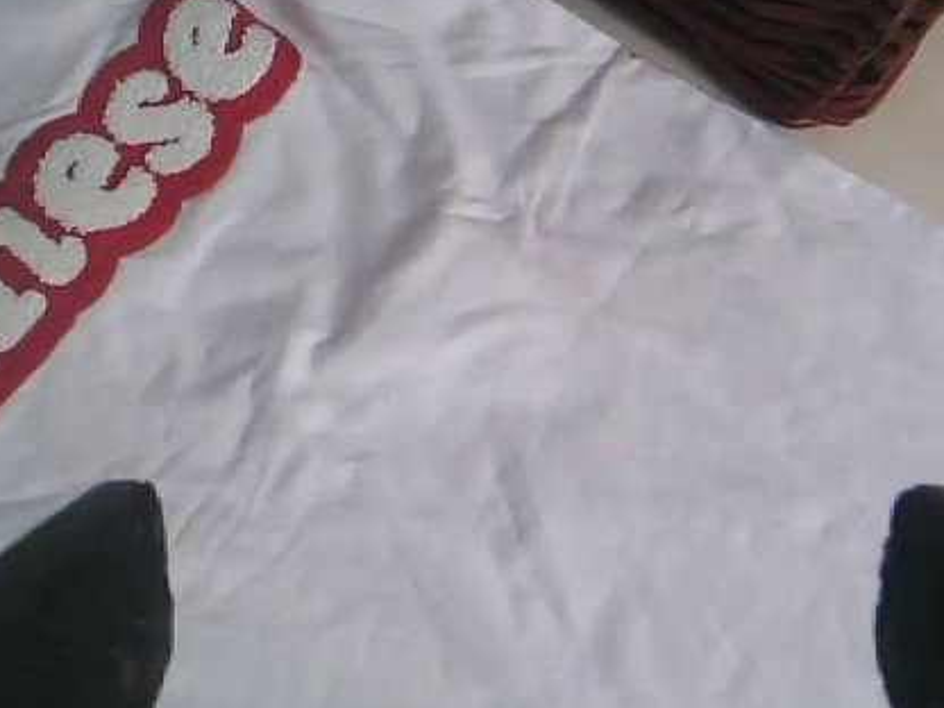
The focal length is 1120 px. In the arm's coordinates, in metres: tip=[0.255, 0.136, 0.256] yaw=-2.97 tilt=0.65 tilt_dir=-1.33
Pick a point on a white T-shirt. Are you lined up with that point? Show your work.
White T-shirt: at (529, 386)
Where the gripper would land if it went straight down: (537, 577)
Offset right in the image ≈ -0.004 m
Offset up in the image ≈ 0.067 m
Image right, in the arm's axes = (cos(yaw), sin(yaw)) = (cos(-2.97), sin(-2.97)) = (-0.985, -0.171)
Image up, in the arm's axes = (-sin(yaw), cos(yaw)) = (0.171, -0.985)
Move = offset right × image right + offset up × image up = -0.004 × (-0.985, -0.171) + 0.067 × (0.171, -0.985) = (0.015, -0.065) m
Target = tip + move = (0.255, 0.136) + (0.015, -0.065) = (0.270, 0.071) m
Length of the move = √(0.015² + (-0.065)²) = 0.067 m
Lined up (within 0.02 m)? 0.067 ≥ 0.02, so no
